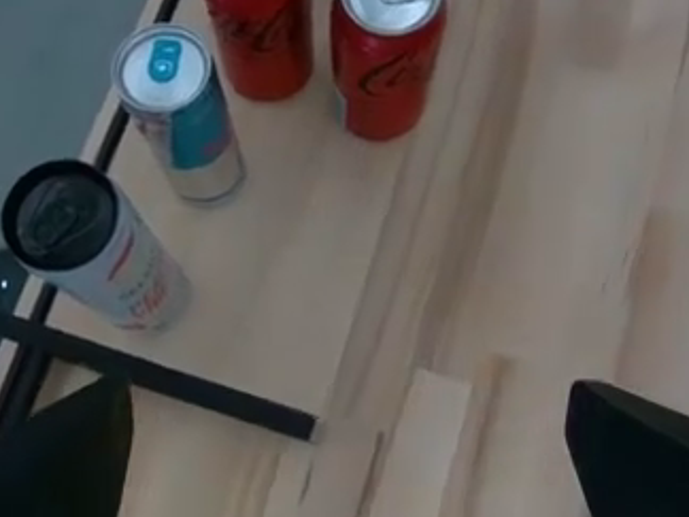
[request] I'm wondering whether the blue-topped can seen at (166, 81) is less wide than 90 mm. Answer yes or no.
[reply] yes
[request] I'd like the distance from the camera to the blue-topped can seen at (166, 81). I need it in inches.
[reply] It's 13.9 in away.
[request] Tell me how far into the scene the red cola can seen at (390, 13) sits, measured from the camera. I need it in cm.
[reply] Roughly 36.8 cm from the viewpoint.
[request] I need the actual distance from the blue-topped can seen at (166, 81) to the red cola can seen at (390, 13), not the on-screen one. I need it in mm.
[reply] It's about 125 mm.
